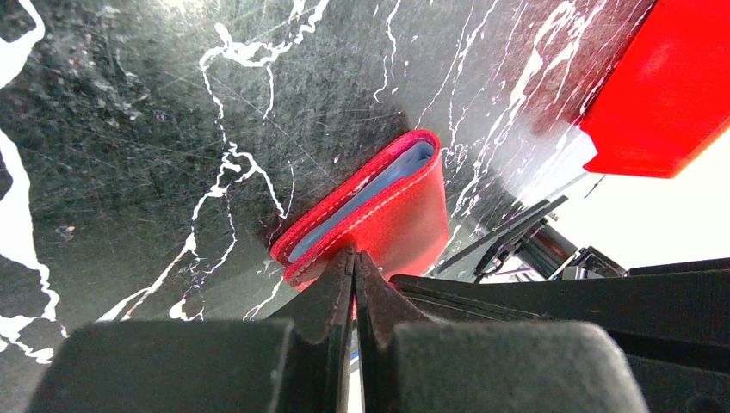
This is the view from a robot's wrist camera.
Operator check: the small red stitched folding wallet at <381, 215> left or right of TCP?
Right.
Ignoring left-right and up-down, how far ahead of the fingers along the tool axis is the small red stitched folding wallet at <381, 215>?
Roughly 0.006 m.
